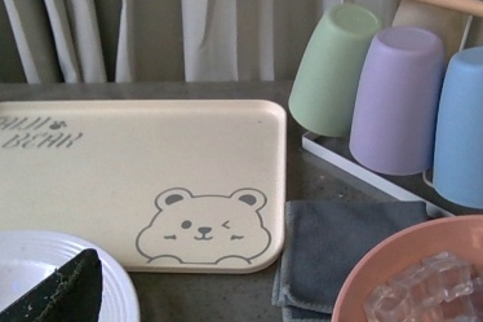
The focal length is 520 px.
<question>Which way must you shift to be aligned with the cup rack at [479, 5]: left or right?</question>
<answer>Right</answer>
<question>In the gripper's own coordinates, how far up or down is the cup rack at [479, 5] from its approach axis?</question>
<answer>4.1cm down</answer>
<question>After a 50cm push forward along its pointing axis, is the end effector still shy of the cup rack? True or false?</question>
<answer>False</answer>
